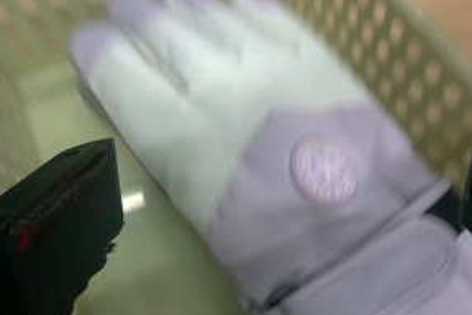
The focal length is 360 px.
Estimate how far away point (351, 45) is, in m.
0.22
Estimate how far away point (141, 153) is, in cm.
15.1
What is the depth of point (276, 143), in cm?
14.1
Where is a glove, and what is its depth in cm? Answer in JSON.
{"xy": [276, 151], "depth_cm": 13.9}
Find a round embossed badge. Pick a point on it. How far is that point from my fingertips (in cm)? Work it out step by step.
Where the fingertips would meet: at (287, 166), depth: about 11.4 cm
Round embossed badge: at (323, 173), depth: about 14.0 cm
Ahead = object depth - fingertip depth = 14.0 - 11.4 = 2.6 cm
Right of the fingertips: about 1.6 cm
Down from the fingertips: about 0.4 cm
Straight-line distance = sqrt(ahead^2 + right^2 + down^2) = sqrt(2.6^2 + 1.6^2 + 0.4^2) = 3.1 cm
